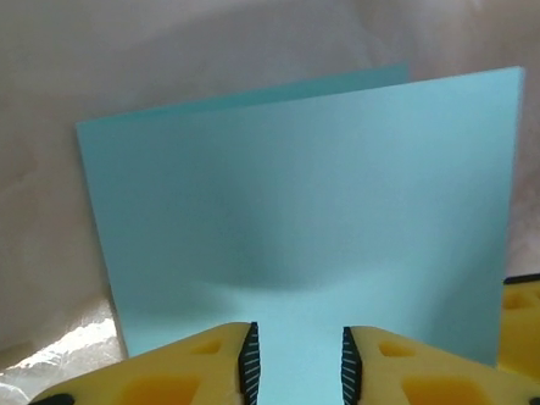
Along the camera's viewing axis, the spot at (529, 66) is 17.6 cm out.
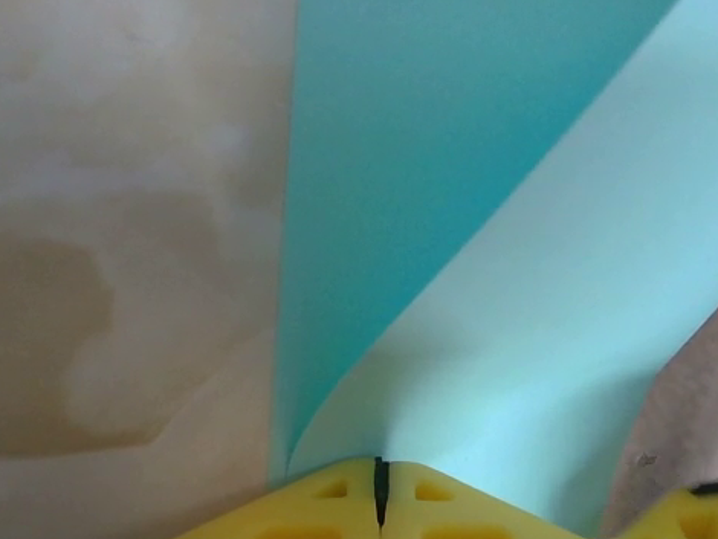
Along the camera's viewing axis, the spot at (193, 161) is 6.5 cm out.
